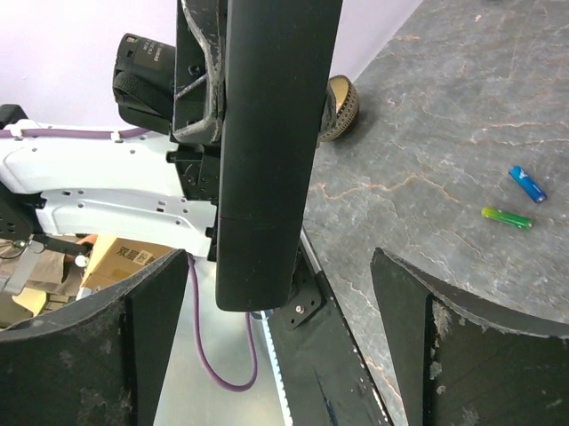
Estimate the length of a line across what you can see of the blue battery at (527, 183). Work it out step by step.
True size ≈ 4.2 cm
Edge pixels: (512, 167), (542, 200)
Apparent size = √((542 − 512)² + (200 − 167)²) = 45 px
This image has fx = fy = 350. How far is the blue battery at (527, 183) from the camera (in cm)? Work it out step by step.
Depth = focal length × true size ÷ apparent size = 350 × 4.2 ÷ 45 = 32.7 cm
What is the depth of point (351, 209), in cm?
48.7
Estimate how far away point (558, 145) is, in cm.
31.4
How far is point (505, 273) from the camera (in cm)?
30.2
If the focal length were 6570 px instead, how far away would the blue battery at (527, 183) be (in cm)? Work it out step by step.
Depth = focal length × true size ÷ apparent size = 6570 × 4.2 ÷ 45 = 613.2 cm
